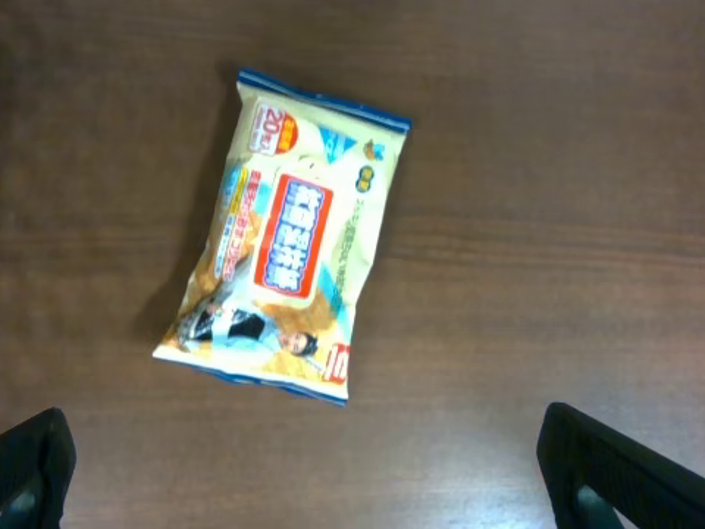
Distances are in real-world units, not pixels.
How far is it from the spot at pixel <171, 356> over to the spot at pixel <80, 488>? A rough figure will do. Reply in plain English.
11cm or so.
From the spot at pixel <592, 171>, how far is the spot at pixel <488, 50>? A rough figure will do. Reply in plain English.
That's roughly 14cm.
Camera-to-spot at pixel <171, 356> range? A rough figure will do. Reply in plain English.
Close to 31cm.
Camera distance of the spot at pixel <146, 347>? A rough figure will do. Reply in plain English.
I'd say 33cm.
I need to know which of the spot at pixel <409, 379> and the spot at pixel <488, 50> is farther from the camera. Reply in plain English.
The spot at pixel <488, 50> sits farther back.
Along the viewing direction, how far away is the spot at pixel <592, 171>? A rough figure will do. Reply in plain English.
It's 44cm away.
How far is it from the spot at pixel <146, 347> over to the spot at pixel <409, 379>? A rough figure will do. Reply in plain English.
Close to 20cm.
